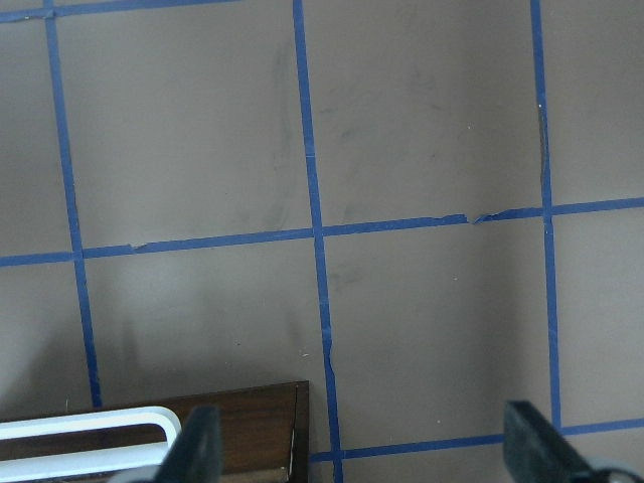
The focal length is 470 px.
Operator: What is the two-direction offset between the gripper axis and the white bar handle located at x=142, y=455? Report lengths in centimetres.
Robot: It's 14.0 cm to the left and 10.6 cm down.
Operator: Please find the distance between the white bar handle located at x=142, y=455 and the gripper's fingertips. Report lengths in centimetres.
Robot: It's 23.5 cm.
